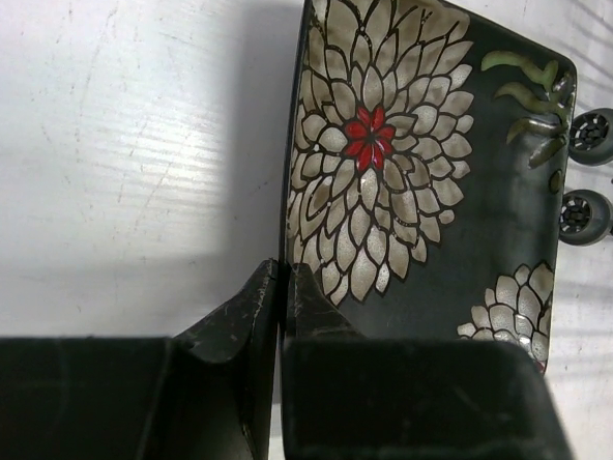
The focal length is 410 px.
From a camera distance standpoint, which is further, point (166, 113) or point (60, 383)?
point (166, 113)

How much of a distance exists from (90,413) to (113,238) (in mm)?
130

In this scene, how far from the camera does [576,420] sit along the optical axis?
32.6 cm

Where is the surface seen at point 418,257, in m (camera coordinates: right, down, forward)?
(0.053, 0.013, 0.194)

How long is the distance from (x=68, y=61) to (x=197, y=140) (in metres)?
0.050

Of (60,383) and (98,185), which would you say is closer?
(60,383)

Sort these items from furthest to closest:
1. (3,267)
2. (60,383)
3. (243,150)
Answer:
1. (243,150)
2. (3,267)
3. (60,383)

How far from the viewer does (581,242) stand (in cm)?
25.5

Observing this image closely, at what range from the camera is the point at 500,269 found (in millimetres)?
214

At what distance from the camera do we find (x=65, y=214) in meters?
0.140

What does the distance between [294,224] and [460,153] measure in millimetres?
88

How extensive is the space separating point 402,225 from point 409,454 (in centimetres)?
16.4

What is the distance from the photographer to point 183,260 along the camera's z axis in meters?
0.161

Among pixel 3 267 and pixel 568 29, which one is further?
pixel 568 29

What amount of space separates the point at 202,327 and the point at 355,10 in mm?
133

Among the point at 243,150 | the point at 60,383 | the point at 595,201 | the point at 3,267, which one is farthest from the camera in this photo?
the point at 595,201

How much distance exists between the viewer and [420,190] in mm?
188

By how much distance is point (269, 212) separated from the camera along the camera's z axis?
0.579 ft

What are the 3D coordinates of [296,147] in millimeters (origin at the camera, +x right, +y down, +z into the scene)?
(-4, -32, 159)

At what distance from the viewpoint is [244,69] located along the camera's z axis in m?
0.164

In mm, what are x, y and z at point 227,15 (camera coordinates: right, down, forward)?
(-31, -85, 158)

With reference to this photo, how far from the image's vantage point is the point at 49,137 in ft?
0.442

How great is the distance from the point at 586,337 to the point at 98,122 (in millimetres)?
364
